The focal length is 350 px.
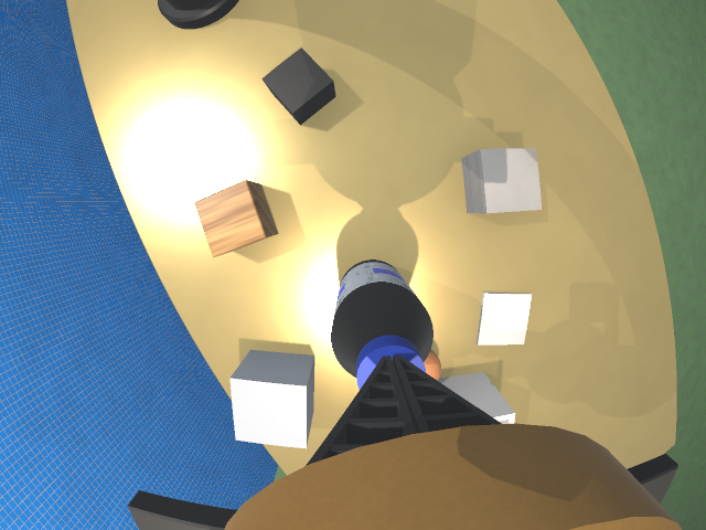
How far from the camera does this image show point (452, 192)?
0.967ft

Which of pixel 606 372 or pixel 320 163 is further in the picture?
pixel 606 372

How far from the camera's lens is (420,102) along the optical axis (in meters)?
0.283

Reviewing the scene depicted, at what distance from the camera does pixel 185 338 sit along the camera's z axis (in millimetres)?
835

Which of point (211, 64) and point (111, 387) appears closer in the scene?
point (211, 64)

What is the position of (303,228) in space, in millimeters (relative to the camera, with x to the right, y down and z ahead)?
(-42, -32, 300)

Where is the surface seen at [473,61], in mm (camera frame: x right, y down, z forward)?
(111, -187, 276)

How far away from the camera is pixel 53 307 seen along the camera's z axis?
0.459 meters

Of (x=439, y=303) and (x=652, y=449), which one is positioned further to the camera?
(x=652, y=449)

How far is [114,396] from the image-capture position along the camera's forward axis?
0.510 metres

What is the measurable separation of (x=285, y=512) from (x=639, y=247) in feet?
1.385

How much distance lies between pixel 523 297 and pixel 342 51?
0.913 ft

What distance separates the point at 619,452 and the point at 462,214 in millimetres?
405

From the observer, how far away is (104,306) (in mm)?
593

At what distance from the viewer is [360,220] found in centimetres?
29.9

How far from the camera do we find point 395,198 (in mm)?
296

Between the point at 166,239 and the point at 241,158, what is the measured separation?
104 millimetres

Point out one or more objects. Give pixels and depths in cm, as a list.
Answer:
- bottle (378, 319): 17.1 cm
- tile (503, 318): 30.7 cm
- cube (236, 218): 25.3 cm
- block (274, 398): 25.8 cm
